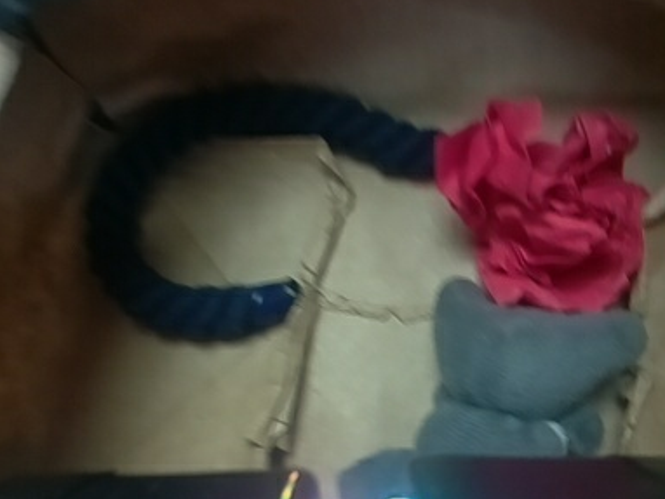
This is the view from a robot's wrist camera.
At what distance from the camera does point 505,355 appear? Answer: I'd estimate 15.1 cm.
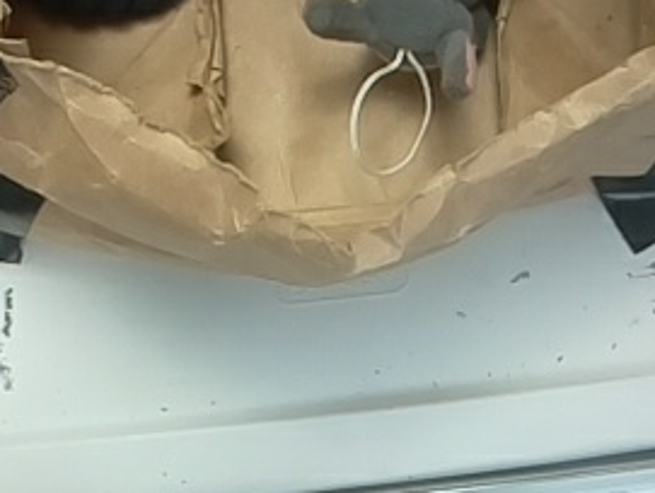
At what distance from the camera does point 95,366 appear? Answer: I'd estimate 27.4 cm.
